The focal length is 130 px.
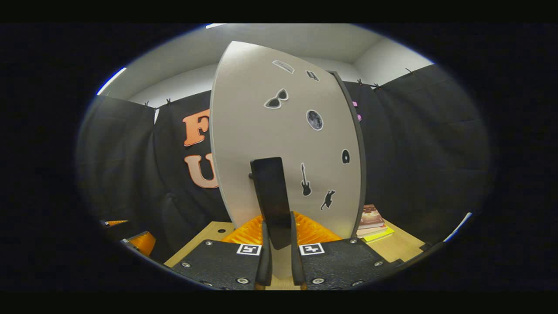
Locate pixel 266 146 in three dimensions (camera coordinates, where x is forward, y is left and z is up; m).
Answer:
(0.146, 0.015, 0.026)

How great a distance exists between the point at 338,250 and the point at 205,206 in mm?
1132

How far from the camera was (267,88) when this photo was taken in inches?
5.73

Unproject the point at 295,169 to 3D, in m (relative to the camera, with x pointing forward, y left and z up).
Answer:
(0.170, -0.021, -0.003)

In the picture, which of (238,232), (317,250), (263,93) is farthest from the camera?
(263,93)

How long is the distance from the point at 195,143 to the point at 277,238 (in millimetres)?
962

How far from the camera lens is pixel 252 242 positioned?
83 mm

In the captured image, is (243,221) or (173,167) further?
(173,167)

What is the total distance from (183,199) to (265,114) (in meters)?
1.093

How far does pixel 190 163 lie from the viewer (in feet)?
2.661

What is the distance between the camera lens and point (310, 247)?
6.9 cm

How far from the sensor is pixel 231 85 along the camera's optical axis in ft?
0.386

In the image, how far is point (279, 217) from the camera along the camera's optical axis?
0.126 metres

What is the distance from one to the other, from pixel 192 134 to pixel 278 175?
0.960 m

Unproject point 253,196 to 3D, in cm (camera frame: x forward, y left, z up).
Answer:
(13.6, 2.8, -3.4)

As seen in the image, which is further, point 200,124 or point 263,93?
point 200,124

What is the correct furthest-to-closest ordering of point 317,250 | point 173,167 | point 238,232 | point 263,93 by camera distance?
1. point 173,167
2. point 263,93
3. point 238,232
4. point 317,250

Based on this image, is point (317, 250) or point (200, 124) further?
point (200, 124)

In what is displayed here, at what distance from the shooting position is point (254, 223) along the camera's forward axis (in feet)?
0.390

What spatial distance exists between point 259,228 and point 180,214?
1.177 m

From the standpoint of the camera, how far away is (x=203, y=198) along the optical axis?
2.999 ft

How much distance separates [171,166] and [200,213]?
512 millimetres

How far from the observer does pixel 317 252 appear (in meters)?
0.063
